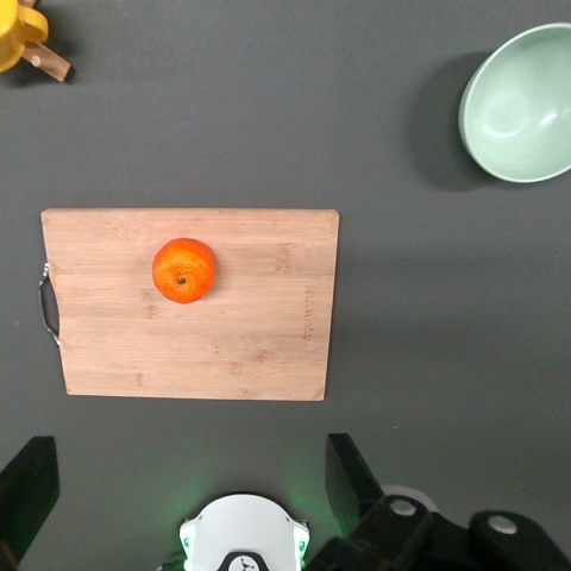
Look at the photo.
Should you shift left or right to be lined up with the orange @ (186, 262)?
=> Left.
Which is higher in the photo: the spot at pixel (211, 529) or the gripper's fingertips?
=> In the photo, the gripper's fingertips appear higher than the spot at pixel (211, 529).
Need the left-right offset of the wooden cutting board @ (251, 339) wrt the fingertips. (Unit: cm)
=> 4.4 centimeters right to line up with the wooden cutting board @ (251, 339).
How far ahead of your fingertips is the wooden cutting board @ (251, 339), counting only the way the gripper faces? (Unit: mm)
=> 388 millimeters or so.
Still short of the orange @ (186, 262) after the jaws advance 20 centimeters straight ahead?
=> yes
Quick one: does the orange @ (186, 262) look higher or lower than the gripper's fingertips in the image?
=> In the image, the orange @ (186, 262) appears higher than the gripper's fingertips.
